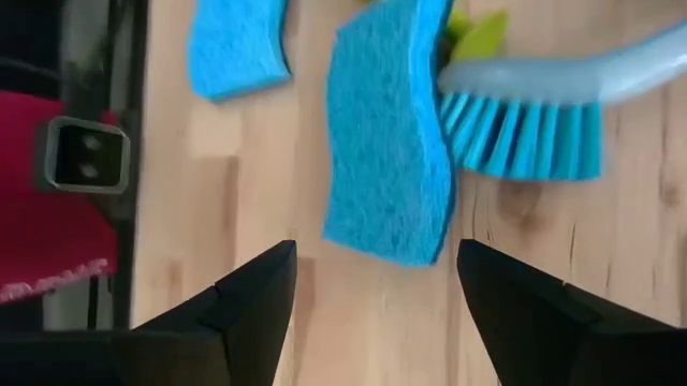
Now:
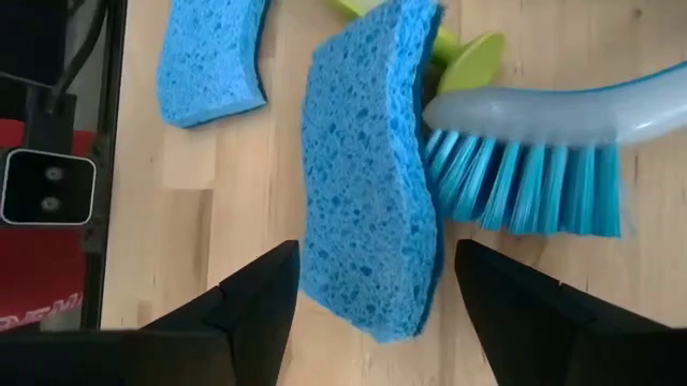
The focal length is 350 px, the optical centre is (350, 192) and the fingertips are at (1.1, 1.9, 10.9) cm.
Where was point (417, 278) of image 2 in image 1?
[434, 212]
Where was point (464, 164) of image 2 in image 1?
[473, 121]
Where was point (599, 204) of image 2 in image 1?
[584, 153]
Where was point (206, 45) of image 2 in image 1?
[235, 24]
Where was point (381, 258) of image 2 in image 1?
[404, 198]
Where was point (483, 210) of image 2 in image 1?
[489, 160]
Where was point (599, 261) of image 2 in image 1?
[585, 202]
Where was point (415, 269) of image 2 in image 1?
[434, 204]
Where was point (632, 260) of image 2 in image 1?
[612, 201]
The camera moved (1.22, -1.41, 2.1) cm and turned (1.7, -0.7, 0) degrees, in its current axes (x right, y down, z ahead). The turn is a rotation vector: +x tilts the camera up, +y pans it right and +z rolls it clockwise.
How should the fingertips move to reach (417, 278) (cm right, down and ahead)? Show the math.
Match in image 1: (434, 212)
Lens distortion: small
Corrected for the turn = (434, 212) rotated by (-1.7, 0.7, 0) degrees = (439, 223)
Shift in y = 223 - 278 = -55 px
Pixels from centre = 223 - 192 = 31 px
Depth = (focal length × move down - pixels from centre × move ahead) / shift = (350 × (-1.41) - 31 × 2.1) / (-55) = (-493.5 - 65.1) / (-55) = -558.6 / (-55) = 10.2 cm
Right of the camera = (x - centre x) × depth / focal length = (417 - 350) × 10.2 / 350 = 2.0 cm
Down from the camera = (y - centre y) × depth / focal length = (278 - 192) × 10.2 / 350 = 2.5 cm
Offset = (right, down, depth) - fingertips = (2.0, 2.5, 10.2) - (1.1, 1.9, 10.9) = (0.9, 0.6, -0.7) cm
Would the fingertips close on that exact spot? yes
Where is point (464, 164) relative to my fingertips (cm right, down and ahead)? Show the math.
Match in image 1: (473, 121)
Lens distortion: small
Corrected for the turn = (473, 121) rotated by (-1.7, 0.7, 0) degrees = (477, 131)
Shift in y = 131 - 164 = -33 px
Pixels from centre = 131 - 192 = -61 px
Depth = (focal length × move down - pixels from centre × move ahead) / shift = (350 × (-1.41) - (-61) × 2.1) / (-33) = (-493.5 - (-128.1)) / (-33) = -365.4 / (-33) = 11.1 cm
Right of the camera = (x - centre x) × depth / focal length = (464 - 350) × 11.1 / 350 = 3.6 cm
Down from the camera = (y - centre y) × depth / focal length = (164 - 192) × 11.1 / 350 = -0.9 cm
Offset = (right, down, depth) - fingertips = (3.6, -0.9, 11.1) - (1.1, 1.9, 10.9) = (2.5, -2.8, 0.2) cm
Would the fingertips close on that exact spot? no
